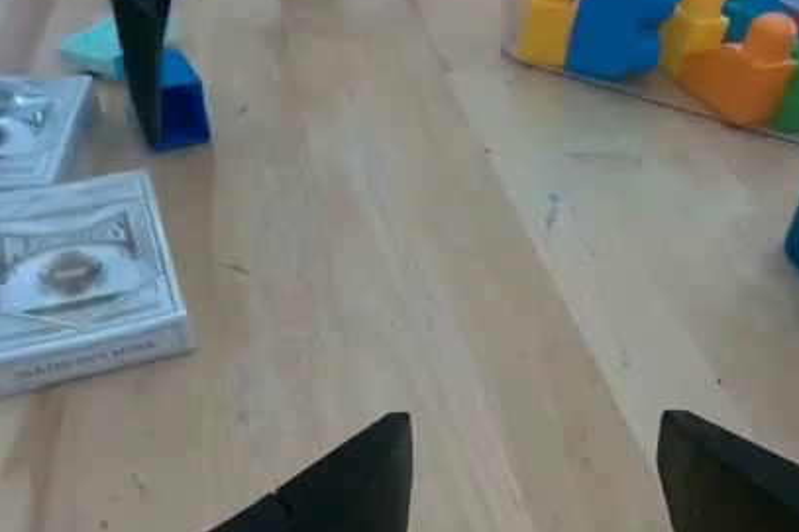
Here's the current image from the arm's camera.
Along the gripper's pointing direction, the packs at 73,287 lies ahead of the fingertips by 11.3 centimeters.
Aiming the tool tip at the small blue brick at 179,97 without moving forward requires 15.1 centimeters to the left and 5.3 centimeters up.
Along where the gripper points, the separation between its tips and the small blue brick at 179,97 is 22.3 centimeters.
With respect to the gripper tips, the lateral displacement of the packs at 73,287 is 14.9 centimeters to the left.
